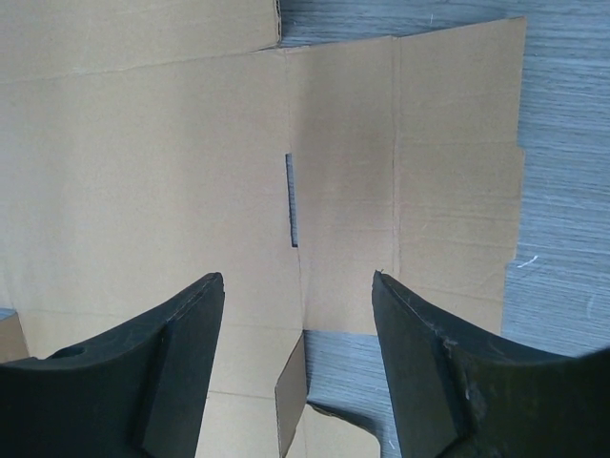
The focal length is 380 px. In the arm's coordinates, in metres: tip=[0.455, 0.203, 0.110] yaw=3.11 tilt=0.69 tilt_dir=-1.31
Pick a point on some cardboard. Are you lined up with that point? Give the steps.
Cardboard: at (145, 181)
Going straight down, the gripper lands at: (330, 230)
Error right in the image ≈ -0.130 m
Error up in the image ≈ 0.029 m
Image right, in the arm's axes = (cos(yaw), sin(yaw)) = (cos(3.11), sin(3.11)) = (-1.000, 0.032)
Image up, in the arm's axes = (-sin(yaw), cos(yaw)) = (-0.032, -1.000)
Move = error right × image right + error up × image up = -0.130 × (-1.000, 0.032) + 0.029 × (-0.032, -1.000) = (0.129, -0.033) m
Target = tip + move = (0.455, 0.203) + (0.129, -0.033) = (0.584, 0.170) m
Length of the move = √(0.129² + (-0.033)²) = 0.133 m
Lined up (within 0.02 m)? 0.133 ≥ 0.02, so no
